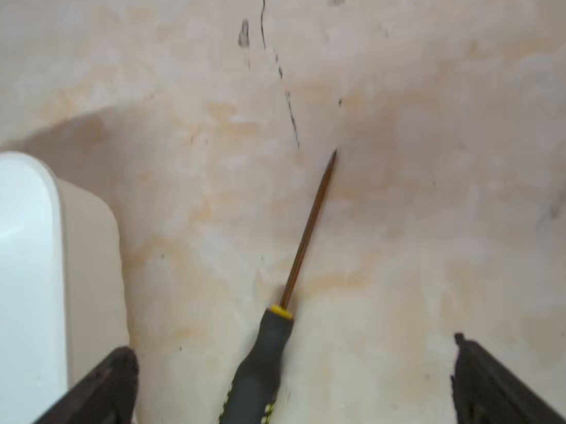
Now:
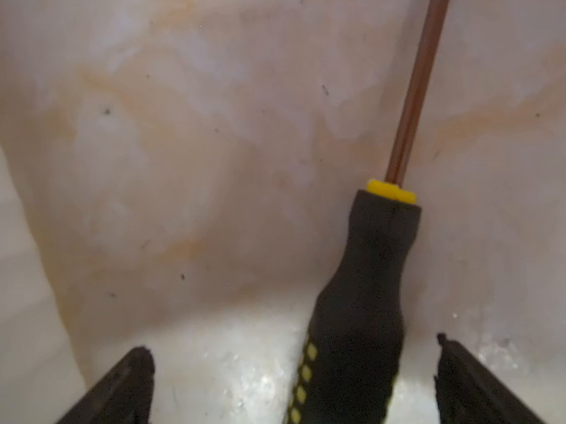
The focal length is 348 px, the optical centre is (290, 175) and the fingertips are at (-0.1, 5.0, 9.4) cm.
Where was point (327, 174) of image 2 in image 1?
[258, 300]
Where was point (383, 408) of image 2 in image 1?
out of view
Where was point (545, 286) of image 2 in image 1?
[361, 376]
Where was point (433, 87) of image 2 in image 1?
[307, 261]
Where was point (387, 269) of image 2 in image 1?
[272, 350]
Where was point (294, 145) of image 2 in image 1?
[245, 283]
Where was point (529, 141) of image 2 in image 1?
[352, 294]
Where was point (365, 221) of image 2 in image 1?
[266, 325]
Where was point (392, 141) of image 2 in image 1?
[285, 286]
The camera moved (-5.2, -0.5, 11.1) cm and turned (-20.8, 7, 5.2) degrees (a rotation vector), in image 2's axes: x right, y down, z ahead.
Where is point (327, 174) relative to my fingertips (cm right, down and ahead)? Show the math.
Match in image 1: (258, 300)
Lens distortion: small
With the camera's turn undone = (258, 300) rotated by (20.8, -7, -5.2) degrees = (223, 174)
Disparity in x = 223 - 327 = -104 px
Pixels from centre = 223 - 290 = -67 px
Depth = (focal length * move right - pixels from centre * move ahead) / disparity = (348 * (-5.2) - (-67) * 11.1) / (-104) = (-1809.6 - (-743.7)) / (-104) = -1065.9 / (-104) = 10.2 cm
Right of the camera = (x - centre x) * depth / focal length = (327 - 290) * 10.2 / 348 = 1.1 cm
Down from the camera = (y - centre y) * depth / focal length = (174 - 175) * 10.2 / 348 = 0.0 cm
From the fingertips = (right, down, depth) - fingertips = (1.1, 0.0, 10.2) - (-0.1, 5.0, 9.4) = (1.2, -5.0, 0.8) cm
Between the fingers? no
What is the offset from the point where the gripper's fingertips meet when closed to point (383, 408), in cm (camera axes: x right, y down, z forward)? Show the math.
Match in image 1: out of view, so can't triangulate
Depth by eye ~ 8.5 cm
Right of the camera ~ 2.3 cm
Down from the camera ~ 5.4 cm
From the fingertips = (right, down, depth) - fingertips = (2.3, 5.4, 8.5) - (-0.1, 5.0, 9.4) = (2.4, 0.4, -0.9) cm
Between the fingers? maybe
